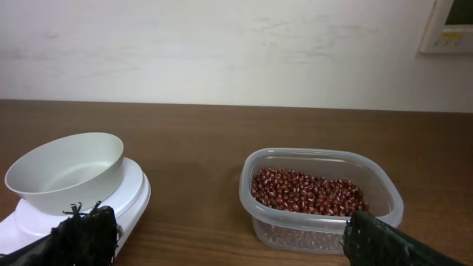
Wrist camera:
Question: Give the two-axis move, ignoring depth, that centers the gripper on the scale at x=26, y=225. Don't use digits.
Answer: twenty-three centimetres to the left and thirteen centimetres down

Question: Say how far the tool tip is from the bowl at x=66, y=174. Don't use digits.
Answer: thirty-three centimetres

